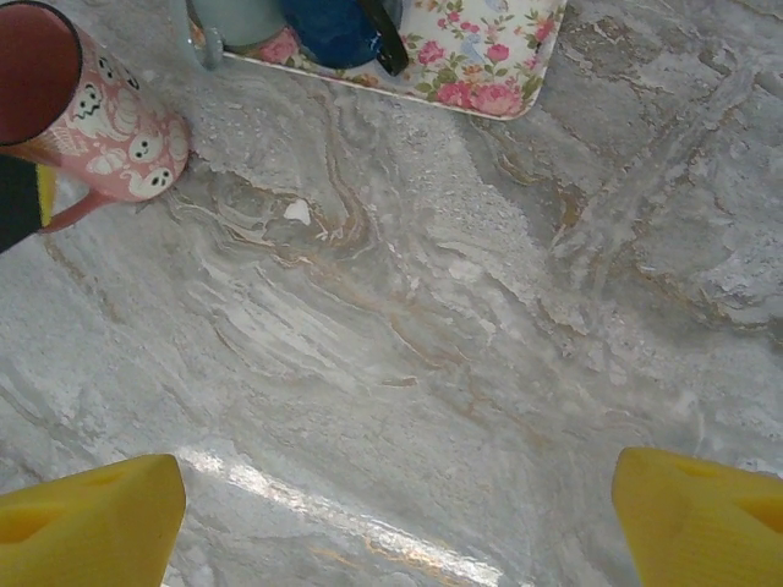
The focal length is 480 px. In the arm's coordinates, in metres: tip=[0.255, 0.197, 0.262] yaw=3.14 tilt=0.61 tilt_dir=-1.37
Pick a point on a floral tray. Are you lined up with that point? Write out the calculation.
Floral tray: at (489, 73)
Spot straight below the gripper: (445, 396)
Offset right in the image ≈ 0.043 m
Offset up in the image ≈ 0.234 m
Image right, in the arm's axes = (cos(yaw), sin(yaw)) = (cos(3.14), sin(3.14)) = (-1.000, 0.002)
Image up, in the arm's axes = (-sin(yaw), cos(yaw)) = (-0.002, -1.000)
Move = offset right × image right + offset up × image up = 0.043 × (-1.000, 0.002) + 0.234 × (-0.002, -1.000) = (-0.043, -0.234) m
Goal = tip + move = (0.255, 0.197) + (-0.043, -0.234) = (0.212, -0.037) m
Distance to move = √((-0.043)² + (-0.234)²) = 0.238 m
Lined up (within 0.02 m)? 0.238 ≥ 0.02, so no
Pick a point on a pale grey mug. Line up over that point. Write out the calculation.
Pale grey mug: at (239, 18)
Spot straight below the gripper: (445, 396)
Offset right in the image ≈ -0.137 m
Offset up in the image ≈ 0.273 m
Image right, in the arm's axes = (cos(yaw), sin(yaw)) = (cos(3.14), sin(3.14)) = (-1.000, 0.002)
Image up, in the arm's axes = (-sin(yaw), cos(yaw)) = (-0.002, -1.000)
Move = offset right × image right + offset up × image up = -0.137 × (-1.000, 0.002) + 0.273 × (-0.002, -1.000) = (0.136, -0.273) m
Goal = tip + move = (0.255, 0.197) + (0.136, -0.273) = (0.391, -0.076) m
Distance to move = √(0.136² + (-0.273)²) = 0.305 m
Lined up before moving (within 0.02 m)? 0.305 ≥ 0.02, so no
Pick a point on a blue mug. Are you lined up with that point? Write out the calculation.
Blue mug: at (337, 31)
Spot straight below the gripper: (445, 396)
Offset right in the image ≈ -0.062 m
Offset up in the image ≈ 0.249 m
Image right, in the arm's axes = (cos(yaw), sin(yaw)) = (cos(3.14), sin(3.14)) = (-1.000, 0.002)
Image up, in the arm's axes = (-sin(yaw), cos(yaw)) = (-0.002, -1.000)
Move = offset right × image right + offset up × image up = -0.062 × (-1.000, 0.002) + 0.249 × (-0.002, -1.000) = (0.062, -0.249) m
Goal = tip + move = (0.255, 0.197) + (0.062, -0.249) = (0.317, -0.052) m
Distance to move = √(0.062² + (-0.249)²) = 0.257 m
Lined up (within 0.02 m)? 0.257 ≥ 0.02, so no
